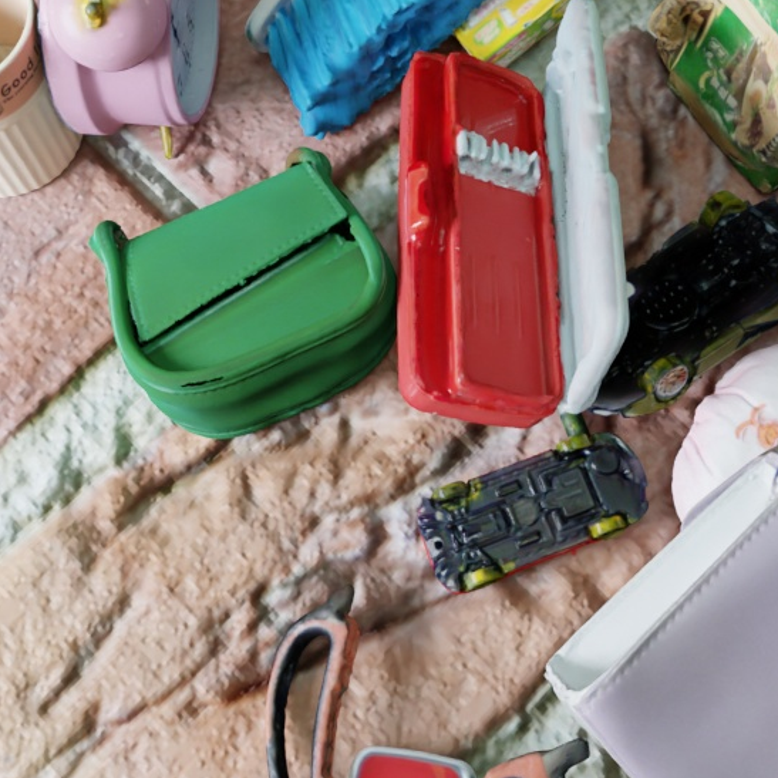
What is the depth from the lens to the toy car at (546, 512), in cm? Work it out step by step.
Opposite edges: (426, 550), (642, 465)
Physical size across the line of sight ~ 10.6 cm
Apparent size = sqrt((642 - 426)**2 + (550 - 465)**2) = 232 px
Focal length ~ 1310 px
Depth = focal length * physical size / apparent size = 1310 * 10.6 / 232 = 59.9 cm
